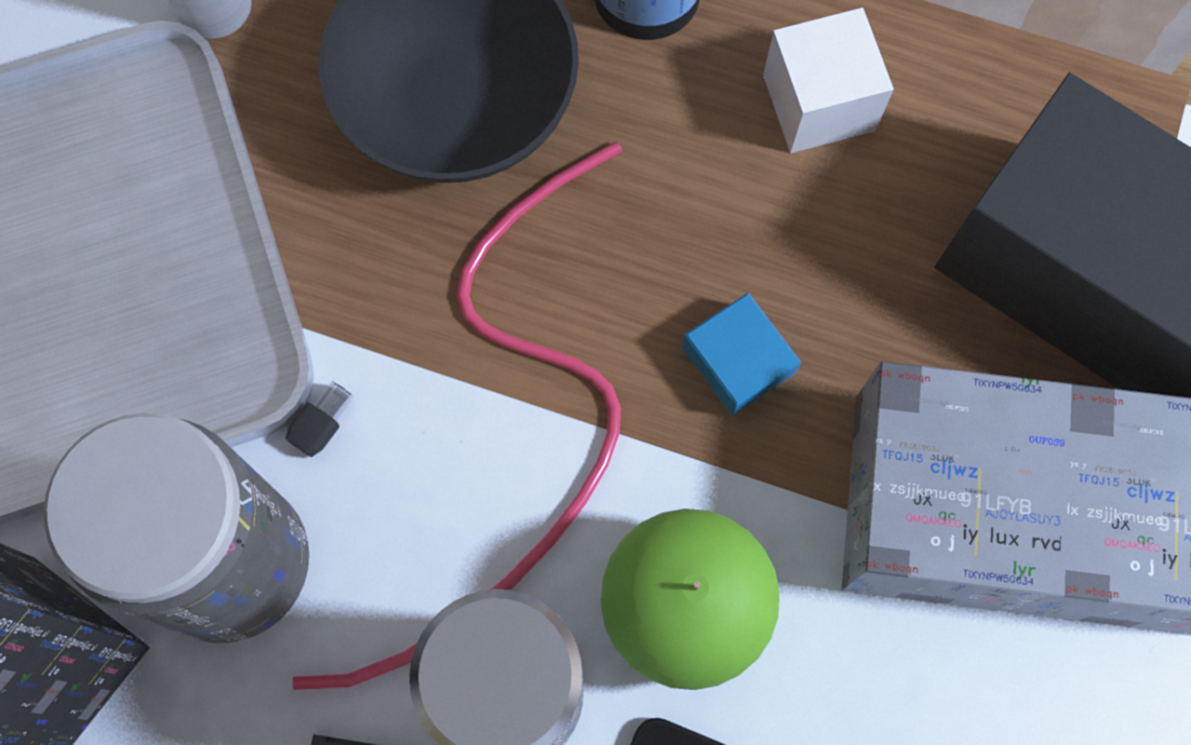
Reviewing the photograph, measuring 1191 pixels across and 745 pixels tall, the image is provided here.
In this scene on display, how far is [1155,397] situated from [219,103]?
1.564 ft

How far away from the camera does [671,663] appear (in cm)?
61.0

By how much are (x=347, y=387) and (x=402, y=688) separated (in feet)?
0.482

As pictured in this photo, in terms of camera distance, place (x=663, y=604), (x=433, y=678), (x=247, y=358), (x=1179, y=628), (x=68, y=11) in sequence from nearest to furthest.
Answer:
(x=433, y=678)
(x=663, y=604)
(x=1179, y=628)
(x=247, y=358)
(x=68, y=11)

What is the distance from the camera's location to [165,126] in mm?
739

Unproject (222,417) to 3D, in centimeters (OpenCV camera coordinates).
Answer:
(-18.0, 2.2, 69.7)

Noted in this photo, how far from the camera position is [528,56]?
743 millimetres

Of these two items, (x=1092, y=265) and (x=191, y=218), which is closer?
(x=1092, y=265)

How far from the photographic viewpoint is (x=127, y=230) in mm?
723

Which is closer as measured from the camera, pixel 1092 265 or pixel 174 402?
pixel 1092 265

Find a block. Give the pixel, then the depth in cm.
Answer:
[826,80], 70.0 cm

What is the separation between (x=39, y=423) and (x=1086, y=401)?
48.8cm

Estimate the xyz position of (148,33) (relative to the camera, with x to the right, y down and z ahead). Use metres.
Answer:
(-0.230, -0.175, 0.745)

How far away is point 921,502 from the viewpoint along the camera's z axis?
2.054 feet

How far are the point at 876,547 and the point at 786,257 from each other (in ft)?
0.557

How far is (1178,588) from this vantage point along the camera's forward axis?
0.616m

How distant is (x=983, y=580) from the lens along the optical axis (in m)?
0.617

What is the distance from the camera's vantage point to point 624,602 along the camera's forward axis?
615 mm
